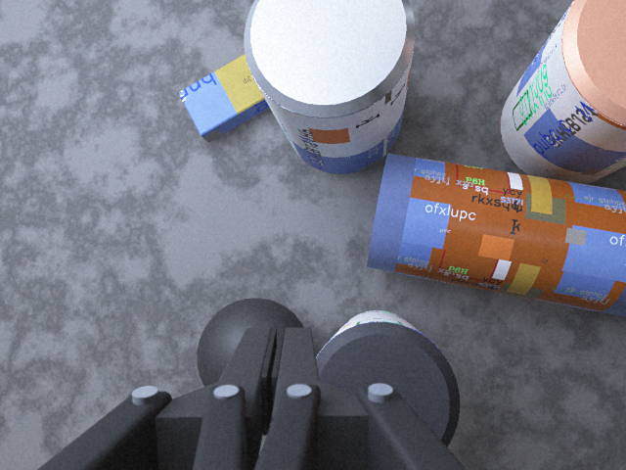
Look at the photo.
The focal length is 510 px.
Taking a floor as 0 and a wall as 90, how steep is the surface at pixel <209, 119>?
0 degrees.

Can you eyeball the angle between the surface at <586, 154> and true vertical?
0 degrees.

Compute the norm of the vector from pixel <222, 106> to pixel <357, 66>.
129 mm.

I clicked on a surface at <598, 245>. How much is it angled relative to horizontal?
7 degrees.

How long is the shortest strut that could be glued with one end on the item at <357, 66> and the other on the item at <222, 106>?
5 mm.

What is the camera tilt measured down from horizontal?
81 degrees.

